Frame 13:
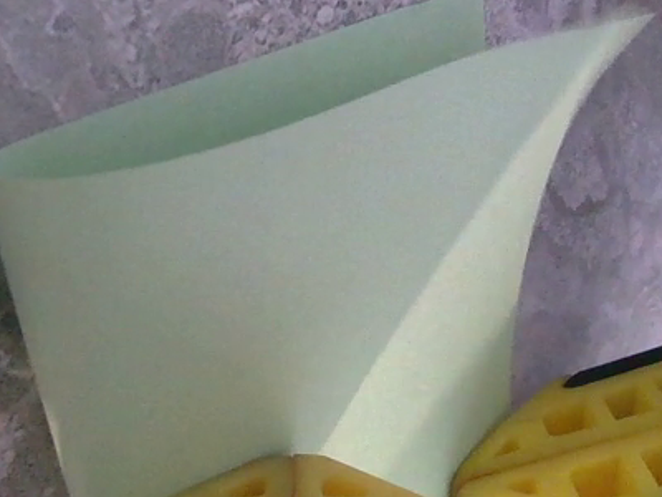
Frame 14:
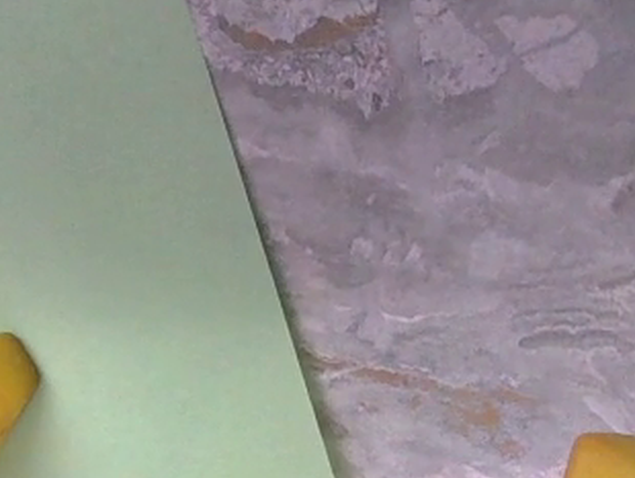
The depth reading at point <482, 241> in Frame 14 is 154 mm.
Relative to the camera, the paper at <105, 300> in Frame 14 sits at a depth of 204 mm.
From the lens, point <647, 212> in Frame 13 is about 213 mm away.
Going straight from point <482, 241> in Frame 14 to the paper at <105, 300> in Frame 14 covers 100 mm.
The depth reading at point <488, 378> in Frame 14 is 162 mm.
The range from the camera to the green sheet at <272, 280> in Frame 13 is 84 mm.
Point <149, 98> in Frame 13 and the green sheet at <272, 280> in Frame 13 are 28 mm apart.
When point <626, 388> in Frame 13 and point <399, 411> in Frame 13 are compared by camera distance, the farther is point <626, 388> in Frame 13.
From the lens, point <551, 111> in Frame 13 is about 147 mm away.
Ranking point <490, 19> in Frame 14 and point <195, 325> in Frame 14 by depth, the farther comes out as point <195, 325> in Frame 14.
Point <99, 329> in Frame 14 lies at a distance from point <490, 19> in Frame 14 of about 125 mm.
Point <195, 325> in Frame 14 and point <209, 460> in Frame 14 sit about 35 mm from each other.
